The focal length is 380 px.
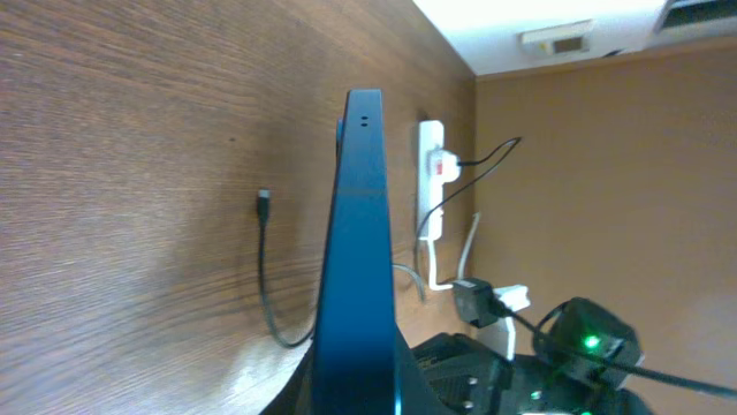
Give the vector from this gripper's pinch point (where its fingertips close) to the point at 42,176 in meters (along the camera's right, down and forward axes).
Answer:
(-0.171, -0.050, 0.099)

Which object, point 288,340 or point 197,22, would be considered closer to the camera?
point 197,22

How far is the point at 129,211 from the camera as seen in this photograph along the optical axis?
23.3cm

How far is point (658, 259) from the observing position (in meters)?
0.798

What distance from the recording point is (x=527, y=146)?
3.079 feet

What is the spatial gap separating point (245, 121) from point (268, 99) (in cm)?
3.6

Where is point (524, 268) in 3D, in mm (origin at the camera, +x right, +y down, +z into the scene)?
(391, 151, 939)

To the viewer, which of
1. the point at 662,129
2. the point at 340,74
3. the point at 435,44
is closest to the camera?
the point at 340,74

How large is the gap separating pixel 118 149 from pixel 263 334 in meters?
0.195

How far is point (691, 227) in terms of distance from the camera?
0.770 meters

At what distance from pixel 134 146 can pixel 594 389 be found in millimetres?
442

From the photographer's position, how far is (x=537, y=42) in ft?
2.432

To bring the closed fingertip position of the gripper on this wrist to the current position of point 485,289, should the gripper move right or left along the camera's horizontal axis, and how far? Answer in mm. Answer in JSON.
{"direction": "right", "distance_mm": 113}

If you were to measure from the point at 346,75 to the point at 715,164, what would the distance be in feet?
2.622

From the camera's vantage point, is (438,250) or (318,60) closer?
(318,60)

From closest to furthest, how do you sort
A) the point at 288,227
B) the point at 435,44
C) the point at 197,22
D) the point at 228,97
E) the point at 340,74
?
the point at 197,22 → the point at 228,97 → the point at 288,227 → the point at 340,74 → the point at 435,44

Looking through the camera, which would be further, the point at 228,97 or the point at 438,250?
the point at 438,250

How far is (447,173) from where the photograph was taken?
0.620 metres

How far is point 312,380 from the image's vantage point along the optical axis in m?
0.066

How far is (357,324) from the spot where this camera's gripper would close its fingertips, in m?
0.025

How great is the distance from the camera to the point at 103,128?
218mm

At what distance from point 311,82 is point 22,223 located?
0.879 feet

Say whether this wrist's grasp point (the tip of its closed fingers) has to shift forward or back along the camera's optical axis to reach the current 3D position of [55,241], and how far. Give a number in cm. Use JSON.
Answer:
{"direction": "forward", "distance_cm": 10.4}

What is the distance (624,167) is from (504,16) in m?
0.447

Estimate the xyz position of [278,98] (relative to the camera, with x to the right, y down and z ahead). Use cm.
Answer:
(-8.4, -10.1, 34.5)

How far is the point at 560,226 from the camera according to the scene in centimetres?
89.7

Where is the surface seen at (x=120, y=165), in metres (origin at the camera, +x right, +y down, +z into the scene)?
(-0.152, -0.026, 0.227)
